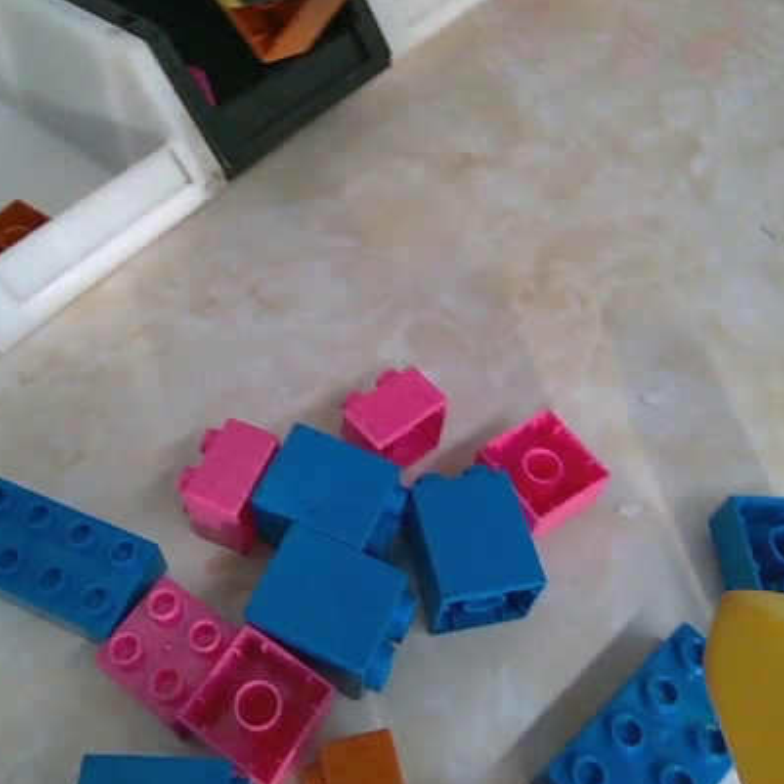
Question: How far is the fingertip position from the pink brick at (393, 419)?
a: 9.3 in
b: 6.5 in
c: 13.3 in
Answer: b

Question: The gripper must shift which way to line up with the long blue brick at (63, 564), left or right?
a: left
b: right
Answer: a

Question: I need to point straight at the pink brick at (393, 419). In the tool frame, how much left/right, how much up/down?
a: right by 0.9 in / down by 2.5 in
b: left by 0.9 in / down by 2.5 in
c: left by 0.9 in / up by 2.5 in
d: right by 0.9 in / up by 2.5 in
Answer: a

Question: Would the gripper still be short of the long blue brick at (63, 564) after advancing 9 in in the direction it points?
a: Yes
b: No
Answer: b

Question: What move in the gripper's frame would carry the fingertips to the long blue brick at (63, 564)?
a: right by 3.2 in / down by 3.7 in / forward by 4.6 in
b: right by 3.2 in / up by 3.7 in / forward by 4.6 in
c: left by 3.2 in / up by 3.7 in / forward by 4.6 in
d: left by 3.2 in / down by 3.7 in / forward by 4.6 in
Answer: d

